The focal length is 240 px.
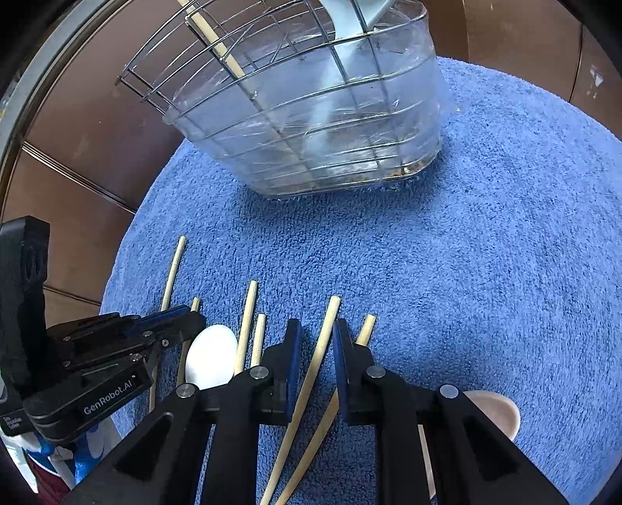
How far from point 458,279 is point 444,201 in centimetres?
4.6

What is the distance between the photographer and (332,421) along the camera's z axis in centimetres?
10.8

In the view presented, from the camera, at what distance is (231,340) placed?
14.5cm

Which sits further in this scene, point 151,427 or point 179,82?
point 179,82

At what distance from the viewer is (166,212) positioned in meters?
0.214

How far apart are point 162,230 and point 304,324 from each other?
0.600 feet

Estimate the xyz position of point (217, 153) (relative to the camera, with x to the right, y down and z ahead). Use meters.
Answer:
(-0.056, -0.063, 0.117)

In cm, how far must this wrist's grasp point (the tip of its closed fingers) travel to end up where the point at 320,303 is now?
1.5

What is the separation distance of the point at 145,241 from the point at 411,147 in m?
0.263

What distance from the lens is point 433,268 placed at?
117 mm

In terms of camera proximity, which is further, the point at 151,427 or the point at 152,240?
the point at 152,240

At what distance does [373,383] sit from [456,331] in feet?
0.201

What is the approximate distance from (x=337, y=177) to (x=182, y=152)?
0.224m

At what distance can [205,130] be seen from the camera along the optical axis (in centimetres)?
9.9

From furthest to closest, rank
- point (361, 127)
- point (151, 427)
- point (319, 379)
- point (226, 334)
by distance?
point (226, 334)
point (319, 379)
point (361, 127)
point (151, 427)

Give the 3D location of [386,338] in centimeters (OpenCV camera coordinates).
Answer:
(3.6, 3.8, 11.6)

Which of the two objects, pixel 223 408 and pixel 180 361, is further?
pixel 180 361

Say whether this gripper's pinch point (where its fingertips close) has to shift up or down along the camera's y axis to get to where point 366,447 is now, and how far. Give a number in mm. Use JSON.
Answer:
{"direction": "down", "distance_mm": 60}

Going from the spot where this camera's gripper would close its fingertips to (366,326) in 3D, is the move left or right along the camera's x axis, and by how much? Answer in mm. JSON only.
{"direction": "right", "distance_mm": 24}

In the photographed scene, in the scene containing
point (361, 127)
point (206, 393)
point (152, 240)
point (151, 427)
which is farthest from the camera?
point (152, 240)

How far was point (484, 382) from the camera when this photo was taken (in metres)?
0.090

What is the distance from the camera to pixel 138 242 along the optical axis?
0.218 m

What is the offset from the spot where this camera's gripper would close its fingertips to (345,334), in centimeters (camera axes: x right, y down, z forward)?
(1.2, -0.5, -2.3)

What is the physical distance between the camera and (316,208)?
0.502ft

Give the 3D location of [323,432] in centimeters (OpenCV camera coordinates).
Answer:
(0.4, 9.1, 10.6)

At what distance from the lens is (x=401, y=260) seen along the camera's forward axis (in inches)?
4.93
